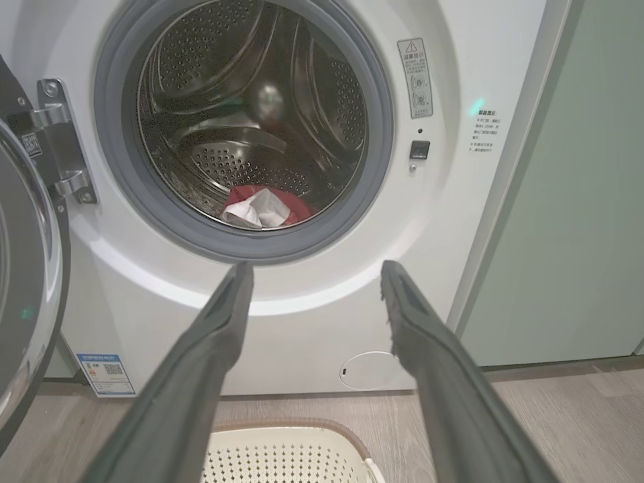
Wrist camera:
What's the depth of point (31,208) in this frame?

0.247 m

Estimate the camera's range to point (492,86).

0.338 m

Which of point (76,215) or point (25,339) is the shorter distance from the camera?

point (25,339)

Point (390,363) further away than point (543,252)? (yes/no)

yes

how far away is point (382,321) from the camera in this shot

0.521 m

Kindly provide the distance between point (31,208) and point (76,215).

0.173 m

